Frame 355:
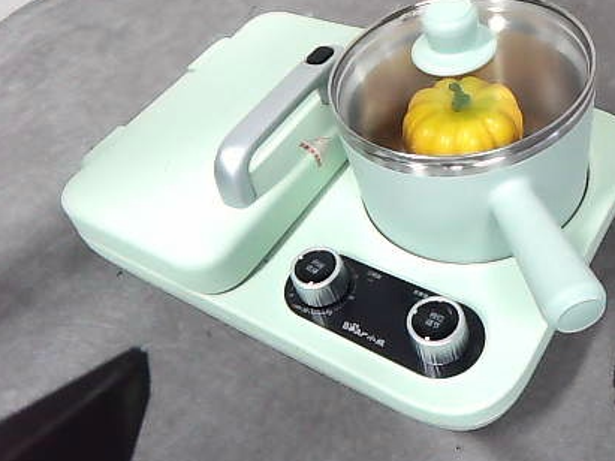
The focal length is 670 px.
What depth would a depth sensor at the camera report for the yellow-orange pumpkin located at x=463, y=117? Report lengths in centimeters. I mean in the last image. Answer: 42.0 cm
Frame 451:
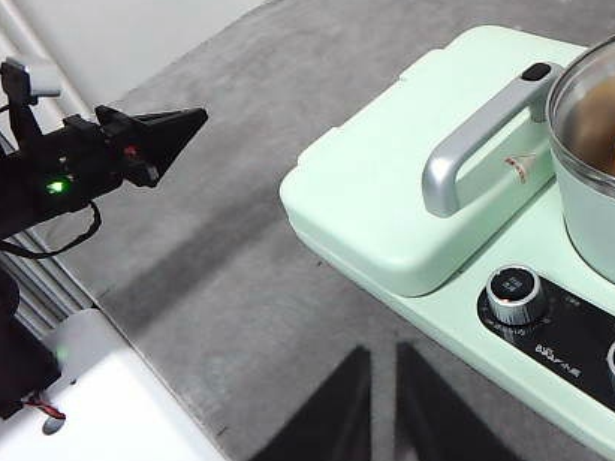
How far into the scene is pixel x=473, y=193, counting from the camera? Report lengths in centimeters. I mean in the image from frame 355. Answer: 36.0 cm
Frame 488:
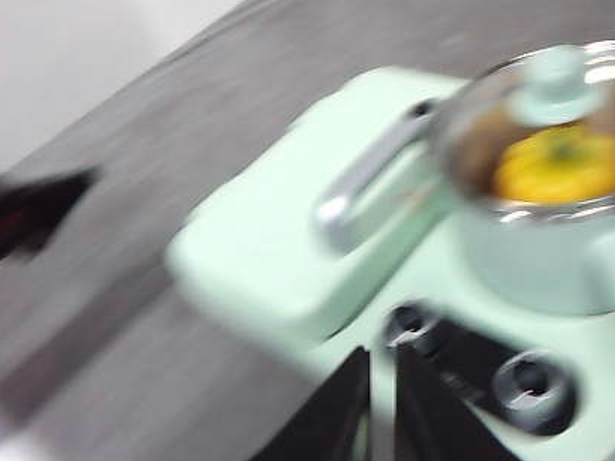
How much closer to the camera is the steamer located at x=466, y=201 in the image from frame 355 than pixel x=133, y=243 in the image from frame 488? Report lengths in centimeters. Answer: 33.8 cm
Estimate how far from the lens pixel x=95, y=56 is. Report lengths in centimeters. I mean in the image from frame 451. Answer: 155.8 cm
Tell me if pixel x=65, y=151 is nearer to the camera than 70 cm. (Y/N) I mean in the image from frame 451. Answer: Y
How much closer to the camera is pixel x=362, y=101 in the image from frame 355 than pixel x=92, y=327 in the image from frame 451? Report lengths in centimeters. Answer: 20.0 cm
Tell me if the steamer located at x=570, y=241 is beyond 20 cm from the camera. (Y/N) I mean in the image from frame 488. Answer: Y
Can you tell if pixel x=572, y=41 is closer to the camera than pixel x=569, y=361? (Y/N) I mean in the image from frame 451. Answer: N
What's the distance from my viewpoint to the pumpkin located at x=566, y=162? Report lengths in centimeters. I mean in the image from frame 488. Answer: 41.5 cm
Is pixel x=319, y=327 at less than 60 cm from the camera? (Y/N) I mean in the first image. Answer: Y
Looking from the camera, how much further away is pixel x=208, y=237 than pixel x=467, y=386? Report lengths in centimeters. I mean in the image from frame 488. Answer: 13.5 cm
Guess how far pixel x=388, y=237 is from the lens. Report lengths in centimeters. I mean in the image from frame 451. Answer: 45.1 cm
